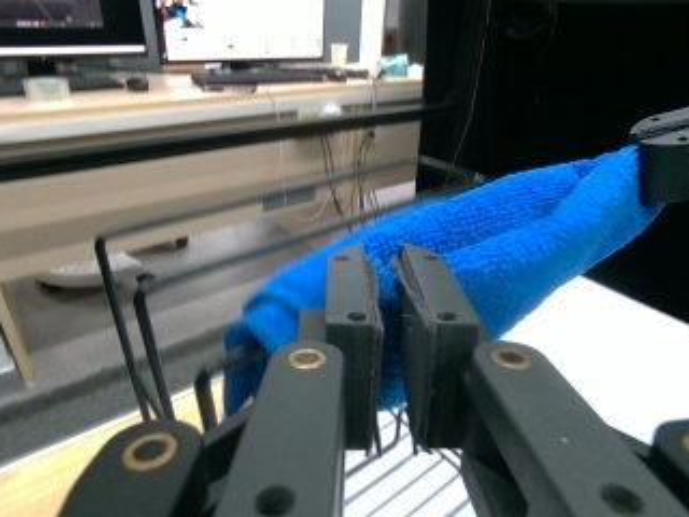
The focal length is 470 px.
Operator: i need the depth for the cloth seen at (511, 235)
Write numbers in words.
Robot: Fourteen centimetres
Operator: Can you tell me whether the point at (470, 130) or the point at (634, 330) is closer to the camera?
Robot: The point at (634, 330)
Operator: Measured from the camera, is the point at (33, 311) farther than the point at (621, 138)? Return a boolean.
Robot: True
